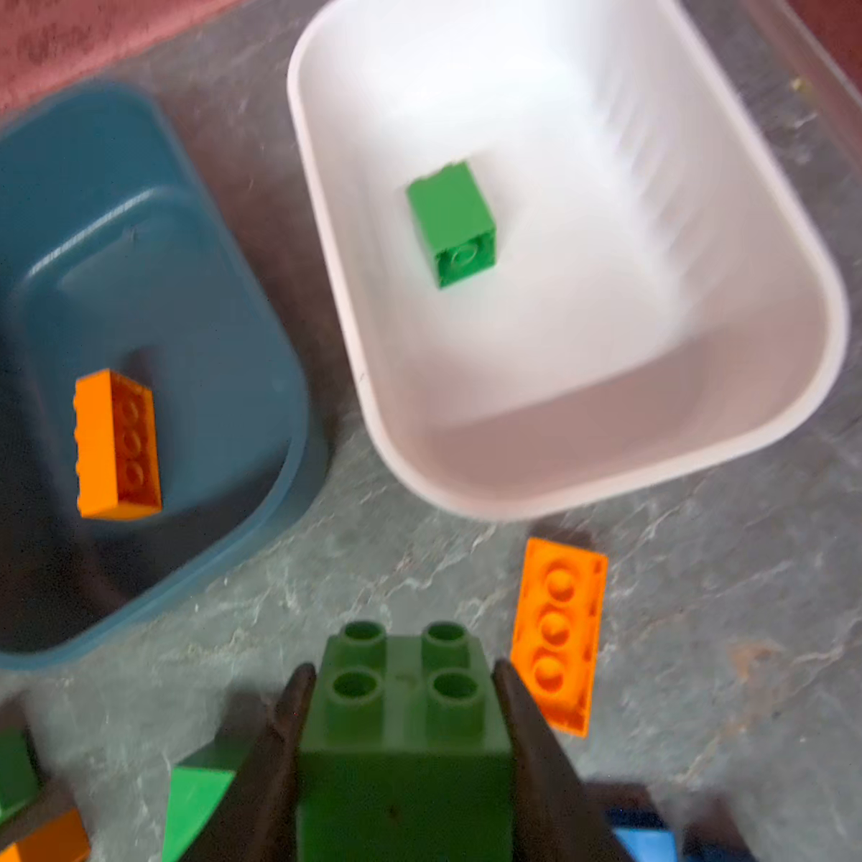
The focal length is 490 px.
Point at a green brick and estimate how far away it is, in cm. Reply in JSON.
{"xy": [406, 758], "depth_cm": 6.9}
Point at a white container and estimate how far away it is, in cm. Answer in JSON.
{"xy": [641, 348], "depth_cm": 22.7}
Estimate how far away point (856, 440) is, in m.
0.20
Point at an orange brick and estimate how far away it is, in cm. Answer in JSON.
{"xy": [554, 651], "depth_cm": 19.5}
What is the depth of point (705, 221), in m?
0.21
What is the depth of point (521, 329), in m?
0.24
